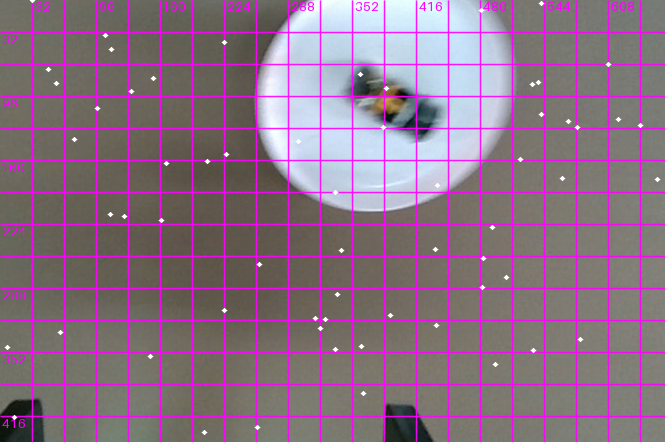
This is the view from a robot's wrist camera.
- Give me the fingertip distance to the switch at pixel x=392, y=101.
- around 11.9 inches
